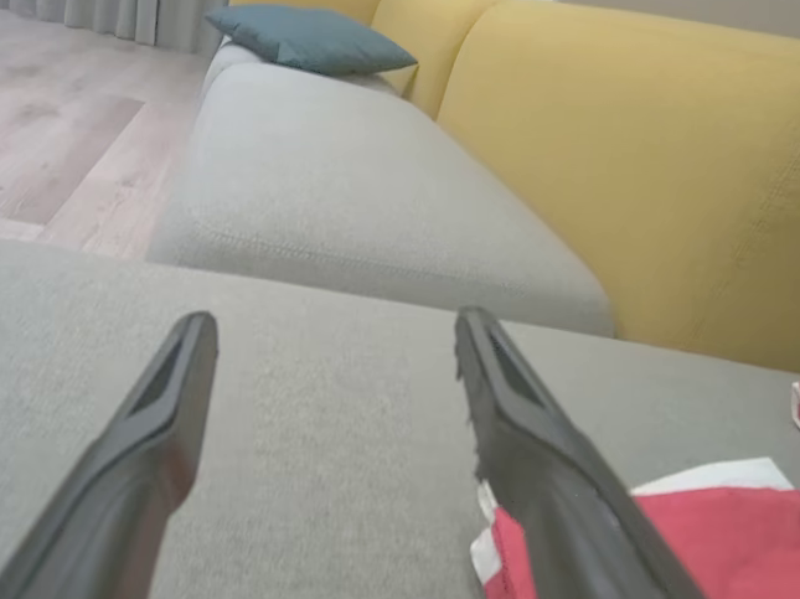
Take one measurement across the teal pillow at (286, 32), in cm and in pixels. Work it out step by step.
Real span ≈ 65.6 cm
Opposite edges: (206, 14), (416, 63)
Span in the image = √((416 - 206)² + (63 - 14)²) = 216 px
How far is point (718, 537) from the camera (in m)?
0.24
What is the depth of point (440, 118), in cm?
163.8
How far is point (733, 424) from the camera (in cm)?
42.8
